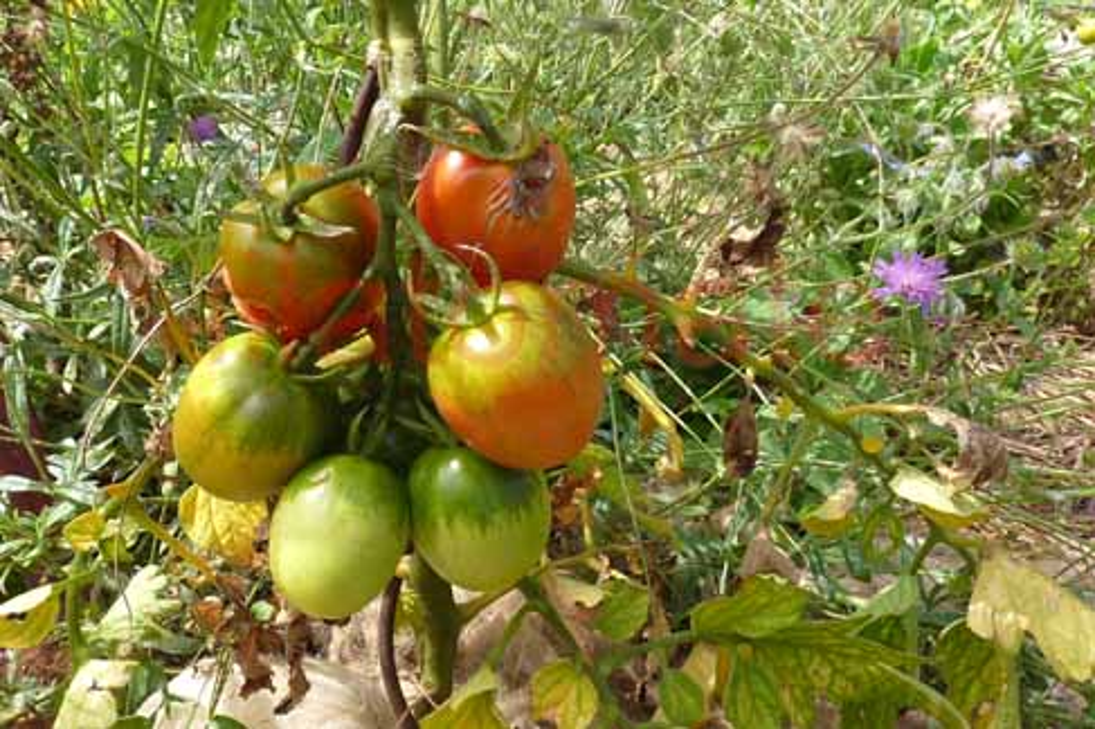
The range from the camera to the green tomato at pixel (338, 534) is 608 millimetres.
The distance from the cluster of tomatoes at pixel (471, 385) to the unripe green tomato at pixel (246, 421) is 80 millimetres.
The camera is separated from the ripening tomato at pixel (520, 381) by 582 millimetres.
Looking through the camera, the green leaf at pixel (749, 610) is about 703 millimetres away.
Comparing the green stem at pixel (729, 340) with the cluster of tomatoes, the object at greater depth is the green stem.
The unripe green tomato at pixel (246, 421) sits 616 millimetres from the camera.
